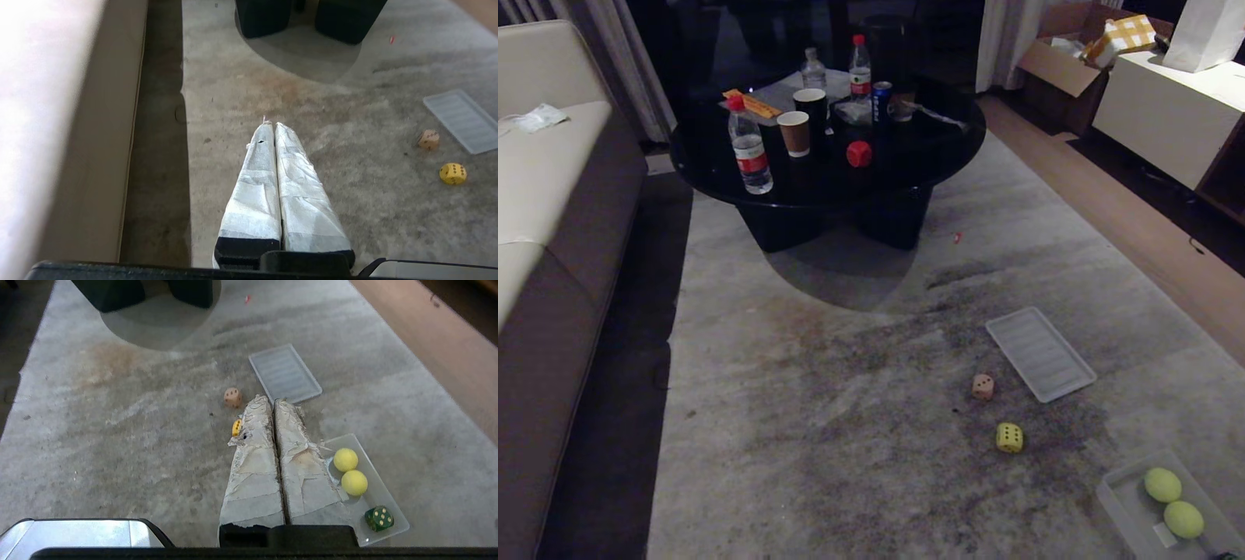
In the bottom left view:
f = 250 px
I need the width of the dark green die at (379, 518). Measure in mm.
Maybe 62 mm.
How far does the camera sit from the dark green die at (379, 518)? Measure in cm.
Its depth is about 61.1 cm.
